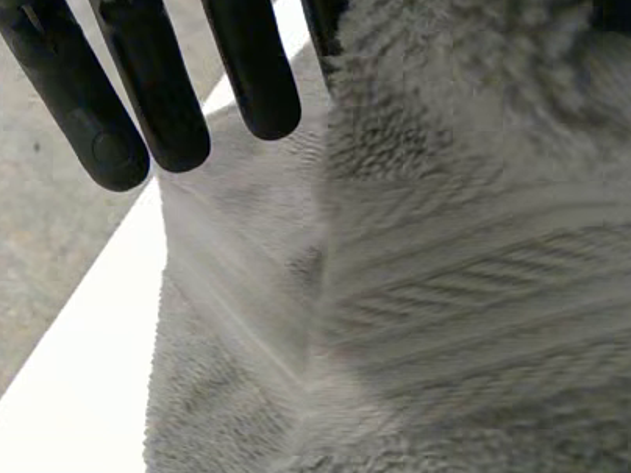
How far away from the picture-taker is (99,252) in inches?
22.73

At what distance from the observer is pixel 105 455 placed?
31.1 centimetres

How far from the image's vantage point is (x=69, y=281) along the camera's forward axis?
22.46 inches

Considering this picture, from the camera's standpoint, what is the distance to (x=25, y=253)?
0.551 m

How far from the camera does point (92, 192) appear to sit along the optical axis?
22.34 inches

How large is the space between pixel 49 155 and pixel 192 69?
0.157m

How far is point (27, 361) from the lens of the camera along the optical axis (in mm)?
562

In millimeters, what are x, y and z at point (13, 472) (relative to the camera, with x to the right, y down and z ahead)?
(-202, 157, 410)

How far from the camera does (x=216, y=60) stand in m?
0.595

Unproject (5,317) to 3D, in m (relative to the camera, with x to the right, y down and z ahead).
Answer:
(-0.282, 0.074, 0.553)

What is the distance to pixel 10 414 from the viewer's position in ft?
1.650

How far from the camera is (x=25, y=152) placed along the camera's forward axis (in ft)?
1.760

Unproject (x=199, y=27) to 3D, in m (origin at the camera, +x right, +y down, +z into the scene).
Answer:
(-0.113, -0.203, 0.583)
